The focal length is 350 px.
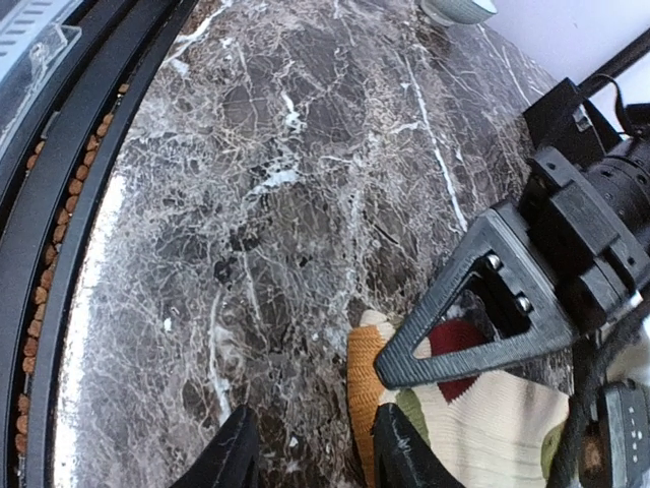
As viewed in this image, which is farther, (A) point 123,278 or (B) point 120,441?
(A) point 123,278

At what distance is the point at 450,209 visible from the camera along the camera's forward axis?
8.63 inches

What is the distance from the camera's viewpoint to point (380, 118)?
0.738 feet

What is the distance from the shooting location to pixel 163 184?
147 millimetres

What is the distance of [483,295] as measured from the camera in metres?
0.151

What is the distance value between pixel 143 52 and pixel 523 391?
31.5 cm

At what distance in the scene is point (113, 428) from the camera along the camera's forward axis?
0.340ft

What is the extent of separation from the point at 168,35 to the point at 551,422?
1.189 feet

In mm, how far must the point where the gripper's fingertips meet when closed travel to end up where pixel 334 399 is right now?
53

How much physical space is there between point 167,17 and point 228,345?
213mm

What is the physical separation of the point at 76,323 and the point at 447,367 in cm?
14.5

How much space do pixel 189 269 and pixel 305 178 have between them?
7.7cm

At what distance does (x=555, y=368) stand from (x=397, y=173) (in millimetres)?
193

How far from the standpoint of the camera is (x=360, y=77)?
0.769 ft

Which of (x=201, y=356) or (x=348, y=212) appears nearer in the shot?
(x=201, y=356)

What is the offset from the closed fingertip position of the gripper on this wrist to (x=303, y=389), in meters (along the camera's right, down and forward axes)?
(-0.006, 0.010, 0.046)

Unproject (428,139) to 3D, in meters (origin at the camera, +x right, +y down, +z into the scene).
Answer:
(0.083, -0.077, 0.238)

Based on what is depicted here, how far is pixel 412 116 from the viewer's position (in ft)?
0.794

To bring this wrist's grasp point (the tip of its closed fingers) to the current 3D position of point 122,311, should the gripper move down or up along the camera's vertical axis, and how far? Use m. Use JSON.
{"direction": "up", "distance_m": 0.025}

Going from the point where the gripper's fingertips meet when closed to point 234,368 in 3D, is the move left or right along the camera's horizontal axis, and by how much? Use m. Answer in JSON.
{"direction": "left", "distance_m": 0.033}

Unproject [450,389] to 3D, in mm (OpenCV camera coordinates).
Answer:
(69, 74, 158)

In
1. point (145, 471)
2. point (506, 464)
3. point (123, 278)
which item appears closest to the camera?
point (145, 471)

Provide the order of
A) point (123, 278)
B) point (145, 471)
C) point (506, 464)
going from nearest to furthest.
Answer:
point (145, 471)
point (123, 278)
point (506, 464)

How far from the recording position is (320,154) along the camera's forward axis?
0.626 feet

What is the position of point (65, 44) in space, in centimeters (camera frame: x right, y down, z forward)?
(-14.6, -11.7, 14.3)

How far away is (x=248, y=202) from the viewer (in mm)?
162

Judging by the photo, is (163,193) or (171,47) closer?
(163,193)
